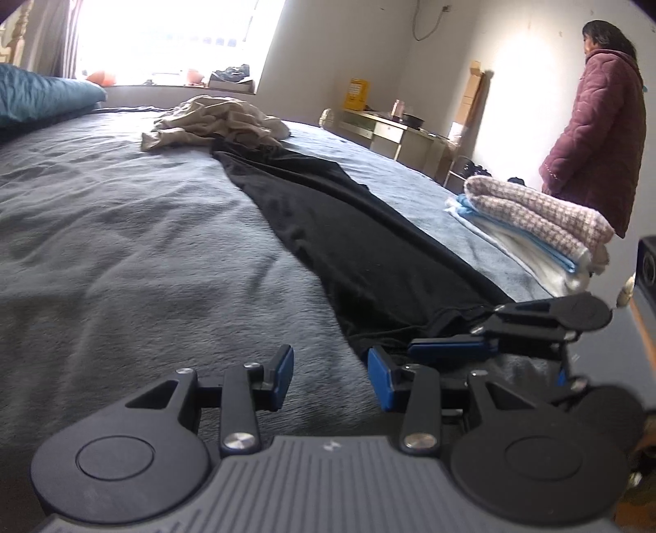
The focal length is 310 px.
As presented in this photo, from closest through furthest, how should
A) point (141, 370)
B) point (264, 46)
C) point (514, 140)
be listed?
1. point (141, 370)
2. point (514, 140)
3. point (264, 46)

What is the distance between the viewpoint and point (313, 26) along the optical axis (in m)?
1.721

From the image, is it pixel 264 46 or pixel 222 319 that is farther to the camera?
pixel 264 46

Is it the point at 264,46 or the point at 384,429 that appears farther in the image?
the point at 264,46

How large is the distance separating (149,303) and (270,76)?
89.70 inches

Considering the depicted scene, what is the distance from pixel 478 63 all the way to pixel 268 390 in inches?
92.54

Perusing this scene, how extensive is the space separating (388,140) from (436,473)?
2.079m

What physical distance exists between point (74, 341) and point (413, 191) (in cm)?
70.4

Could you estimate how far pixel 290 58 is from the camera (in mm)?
1827

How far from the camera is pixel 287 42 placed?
5.703ft

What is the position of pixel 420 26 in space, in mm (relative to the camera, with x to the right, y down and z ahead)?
(789, -2209, 1897)

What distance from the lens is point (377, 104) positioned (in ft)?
7.309

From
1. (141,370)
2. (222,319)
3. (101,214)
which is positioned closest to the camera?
(141,370)

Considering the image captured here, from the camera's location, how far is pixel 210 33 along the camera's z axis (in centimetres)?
182.9

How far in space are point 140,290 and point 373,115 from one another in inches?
85.33

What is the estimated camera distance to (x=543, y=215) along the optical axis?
421 mm

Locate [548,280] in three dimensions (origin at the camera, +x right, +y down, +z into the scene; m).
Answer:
(0.375, 0.000, 0.430)

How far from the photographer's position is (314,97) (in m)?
2.065

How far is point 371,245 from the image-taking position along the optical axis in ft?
1.117

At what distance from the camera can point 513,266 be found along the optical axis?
0.437 metres

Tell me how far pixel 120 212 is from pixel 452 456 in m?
0.356

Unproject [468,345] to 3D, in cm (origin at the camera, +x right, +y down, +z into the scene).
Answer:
(9.3, 4.4, 18.9)
